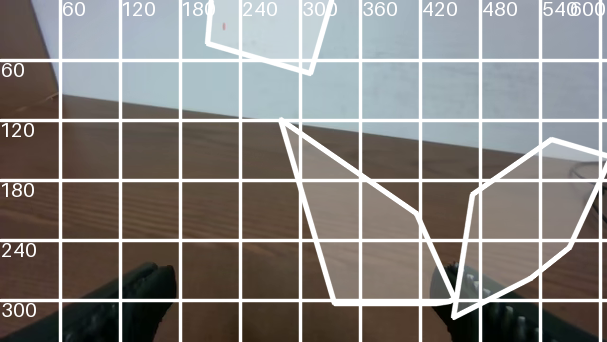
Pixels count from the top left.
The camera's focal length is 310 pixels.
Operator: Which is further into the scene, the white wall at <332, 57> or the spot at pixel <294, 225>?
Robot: The white wall at <332, 57>
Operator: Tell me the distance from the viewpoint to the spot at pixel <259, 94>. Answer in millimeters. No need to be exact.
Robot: 598 mm
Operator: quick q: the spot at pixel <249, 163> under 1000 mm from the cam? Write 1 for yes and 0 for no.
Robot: 1
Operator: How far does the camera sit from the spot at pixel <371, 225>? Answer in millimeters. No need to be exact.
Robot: 378 mm
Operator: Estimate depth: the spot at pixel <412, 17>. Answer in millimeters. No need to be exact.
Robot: 509 mm
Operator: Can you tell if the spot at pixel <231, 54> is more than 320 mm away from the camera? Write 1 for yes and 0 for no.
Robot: 1
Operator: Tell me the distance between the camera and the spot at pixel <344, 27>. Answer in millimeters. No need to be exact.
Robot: 526 mm
